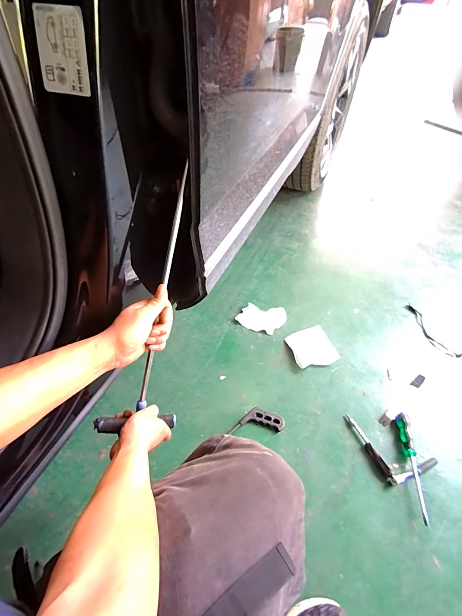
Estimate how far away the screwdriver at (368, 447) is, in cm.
81.9
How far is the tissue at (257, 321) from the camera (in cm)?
108.0
